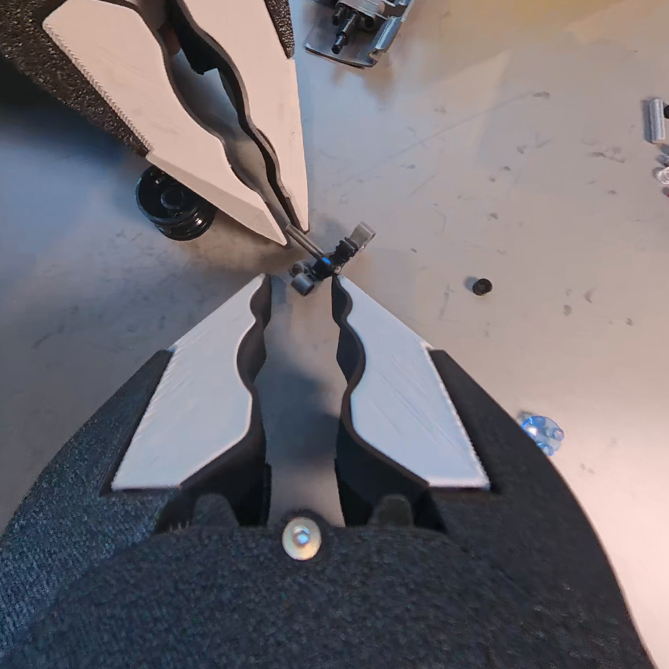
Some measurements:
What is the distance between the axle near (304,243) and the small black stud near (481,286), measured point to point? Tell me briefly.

The axle near (304,243) and the small black stud near (481,286) are 8.5 centimetres apart.

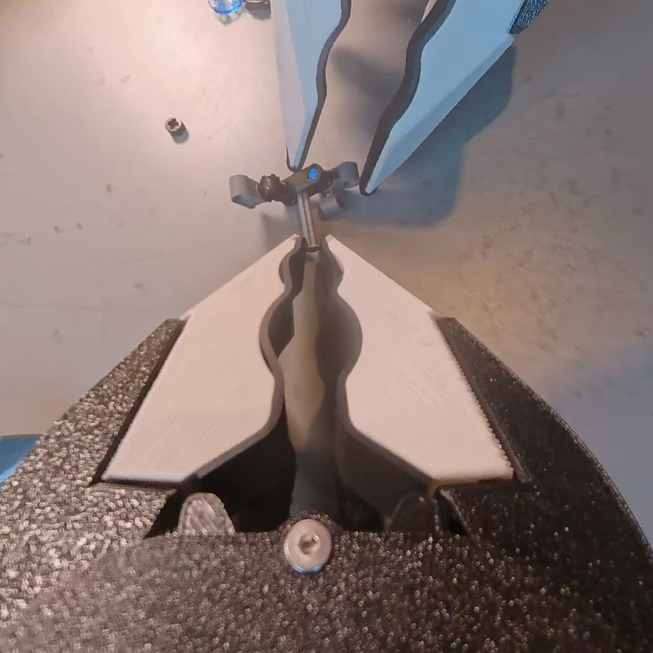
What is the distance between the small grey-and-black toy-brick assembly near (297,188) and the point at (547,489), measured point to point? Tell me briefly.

The small grey-and-black toy-brick assembly near (297,188) and the point at (547,489) are 11.8 centimetres apart.

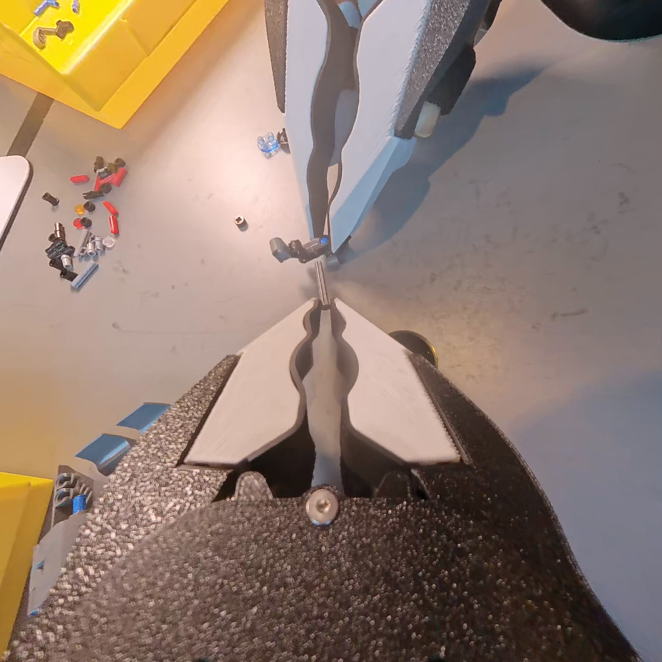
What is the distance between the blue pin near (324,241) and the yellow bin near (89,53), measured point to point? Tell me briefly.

The blue pin near (324,241) and the yellow bin near (89,53) are 22.6 centimetres apart.

